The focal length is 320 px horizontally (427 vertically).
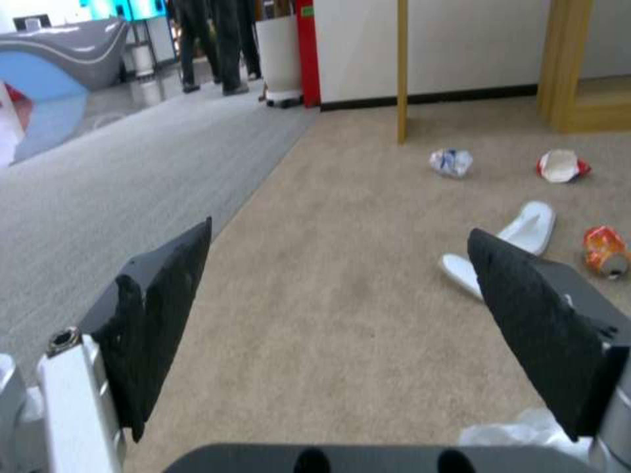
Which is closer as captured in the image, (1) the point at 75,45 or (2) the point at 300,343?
(2) the point at 300,343

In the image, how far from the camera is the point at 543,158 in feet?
3.555

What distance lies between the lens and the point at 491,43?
182.0cm

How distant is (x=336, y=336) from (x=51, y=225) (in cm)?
141.8

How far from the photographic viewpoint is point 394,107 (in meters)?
2.025

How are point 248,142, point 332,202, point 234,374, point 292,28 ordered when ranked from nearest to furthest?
point 234,374, point 332,202, point 248,142, point 292,28

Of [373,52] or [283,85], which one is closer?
[373,52]

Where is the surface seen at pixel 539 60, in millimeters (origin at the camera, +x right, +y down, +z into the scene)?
(1219, -744, 1776)

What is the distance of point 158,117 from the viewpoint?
2.993 meters

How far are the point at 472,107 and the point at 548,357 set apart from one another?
1.957 m

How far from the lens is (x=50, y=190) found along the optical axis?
1.803 metres

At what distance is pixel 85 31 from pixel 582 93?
662.5 cm

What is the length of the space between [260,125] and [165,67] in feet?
16.003

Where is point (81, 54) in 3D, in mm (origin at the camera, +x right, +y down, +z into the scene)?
(-3889, -2306, 5289)

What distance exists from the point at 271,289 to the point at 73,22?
6.643 metres

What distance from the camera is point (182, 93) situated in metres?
4.010

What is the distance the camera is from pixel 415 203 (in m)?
1.070

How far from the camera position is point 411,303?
0.729 meters

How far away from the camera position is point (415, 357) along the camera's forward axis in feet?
2.038

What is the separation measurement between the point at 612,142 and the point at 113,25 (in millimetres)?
6718

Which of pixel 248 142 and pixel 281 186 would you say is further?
pixel 248 142

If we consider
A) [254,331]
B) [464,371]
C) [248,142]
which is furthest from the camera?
[248,142]

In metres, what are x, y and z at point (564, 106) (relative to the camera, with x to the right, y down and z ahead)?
(1.019, -0.417, 1.336)
